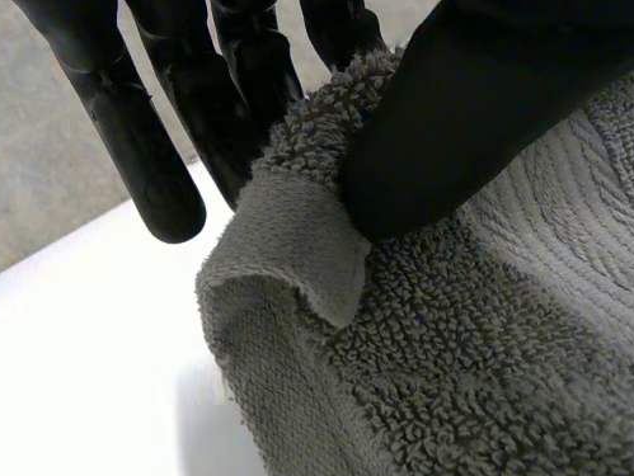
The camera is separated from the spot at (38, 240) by 22.5 in.
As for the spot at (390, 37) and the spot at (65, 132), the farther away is the spot at (390, 37).
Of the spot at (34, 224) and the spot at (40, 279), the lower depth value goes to the spot at (40, 279).
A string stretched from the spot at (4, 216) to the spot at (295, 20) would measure 16.1 in.
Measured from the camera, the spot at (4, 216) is 21.8 in away.
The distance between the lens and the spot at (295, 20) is 23.8 in.
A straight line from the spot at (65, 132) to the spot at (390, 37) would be 16.6 in long.
